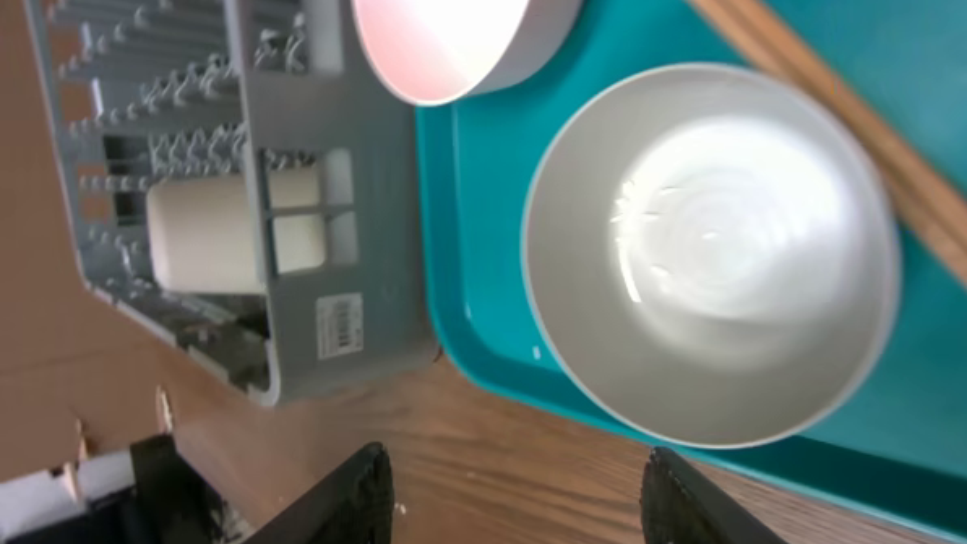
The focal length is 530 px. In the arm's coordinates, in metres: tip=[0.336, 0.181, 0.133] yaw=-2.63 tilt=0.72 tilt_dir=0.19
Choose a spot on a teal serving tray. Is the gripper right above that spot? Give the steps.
Teal serving tray: pixel (917, 455)
Where the gripper would land: (749, 315)
Gap right in the picture: about 0.057 m
Gap up in the picture: about -0.038 m
Picture right, in the arm's axes = (cos(yaw), sin(yaw)) = (cos(-2.63), sin(-2.63)) = (-0.872, -0.490)
Picture up, in the arm's axes = (-sin(yaw), cos(yaw)) = (0.490, -0.872)
Move = gap right * picture right + gap up * picture up = 0.057 * (-0.872, -0.490) + (-0.038) * (0.490, -0.872) = (-0.068, 0.005) m
New position = tip + move = (0.336, 0.181) + (-0.068, 0.005) = (0.268, 0.186) m
Distance to move = sqrt((-0.068)^2 + 0.005^2) = 0.068 m
Lined up (within 0.02 m)? 0.068 >= 0.02, so no
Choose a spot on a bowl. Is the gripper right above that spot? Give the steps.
Bowl: pixel (711, 257)
Where the gripper would land: (749, 315)
Gap right in the picture: about -0.017 m
Gap up in the picture: about 0.020 m
Picture right, in the arm's axes = (cos(yaw), sin(yaw)) = (cos(-2.63), sin(-2.63)) = (-0.872, -0.490)
Picture up, in the arm's axes = (-sin(yaw), cos(yaw)) = (0.490, -0.872)
Move = gap right * picture right + gap up * picture up = -0.017 * (-0.872, -0.490) + 0.020 * (0.490, -0.872) = (0.025, -0.009) m
New position = tip + move = (0.336, 0.181) + (0.025, -0.009) = (0.361, 0.172) m
Distance to move = sqrt(0.025^2 + (-0.009)^2) = 0.027 m
Lined up (within 0.02 m)? 0.027 >= 0.02, so no
